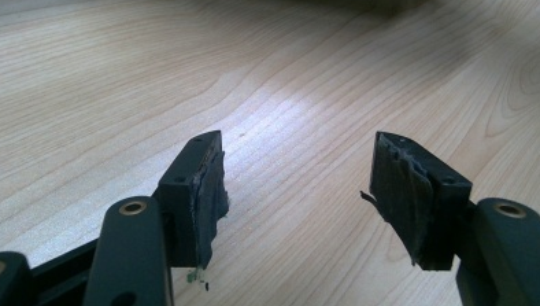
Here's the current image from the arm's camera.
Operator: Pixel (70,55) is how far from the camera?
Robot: ~14.7 cm
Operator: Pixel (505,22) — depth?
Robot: ~28.5 cm
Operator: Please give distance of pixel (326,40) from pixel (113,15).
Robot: ~13.3 cm
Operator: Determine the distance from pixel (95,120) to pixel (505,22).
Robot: ~35.9 cm
